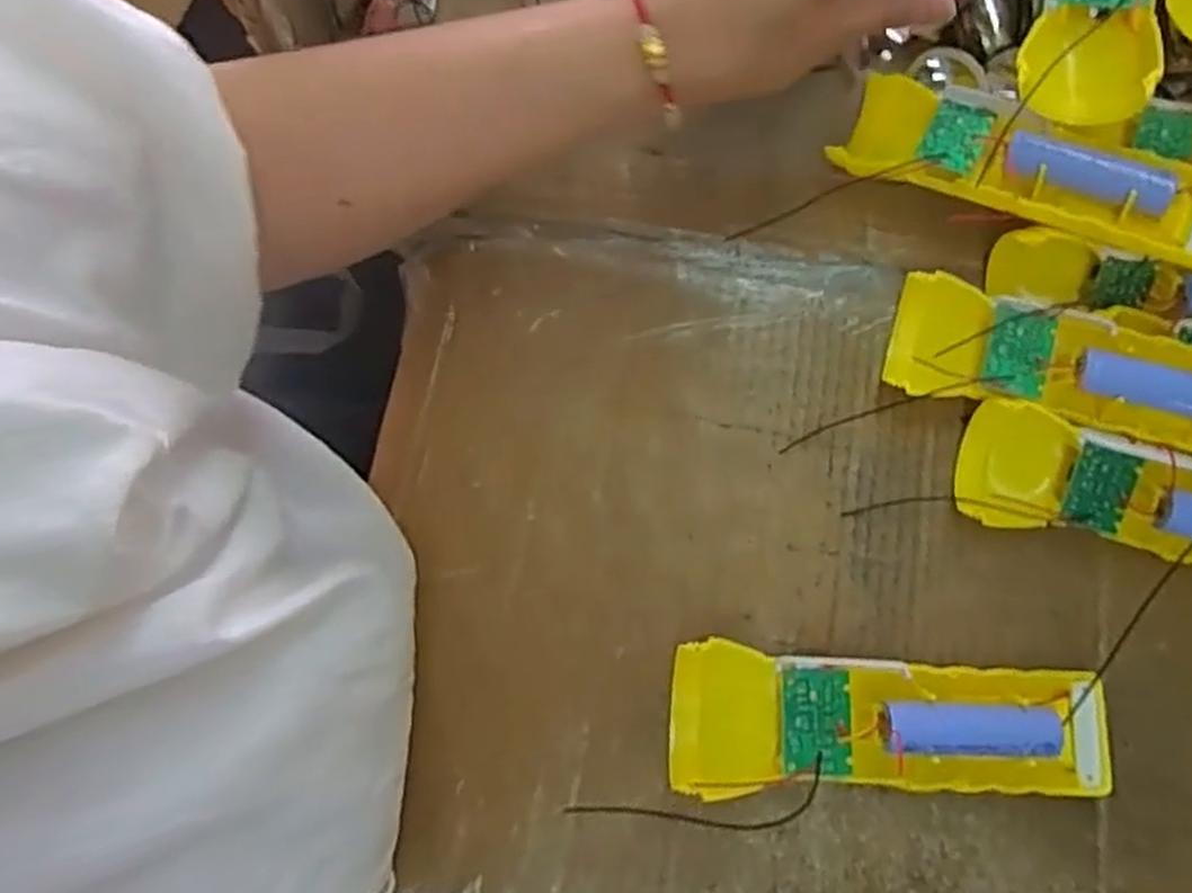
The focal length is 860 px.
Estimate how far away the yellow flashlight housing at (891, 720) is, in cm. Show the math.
Edges: (668, 720), (1108, 720)
True span ≈ 16.2 cm
Apparent span = 1108 − 668 = 440 px
Distance = focal length × true span ÷ apparent span = 860 × 16.2 ÷ 440 = 31.7 cm
